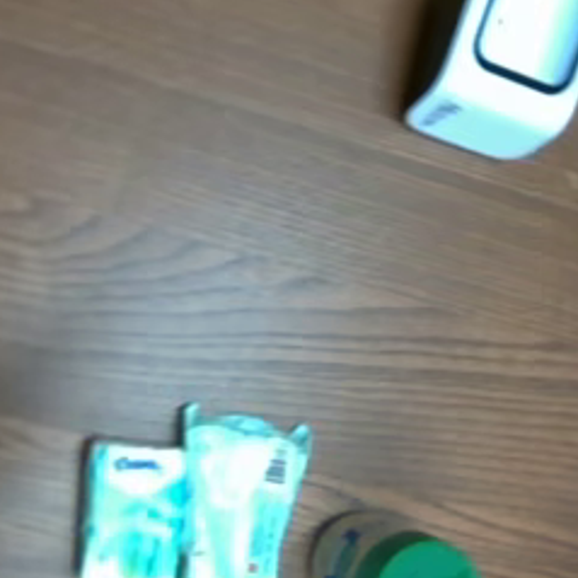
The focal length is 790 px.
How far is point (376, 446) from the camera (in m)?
0.488
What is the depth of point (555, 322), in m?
0.532
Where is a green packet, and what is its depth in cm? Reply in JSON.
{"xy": [136, 472], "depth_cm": 41.9}
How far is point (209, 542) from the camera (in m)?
0.422
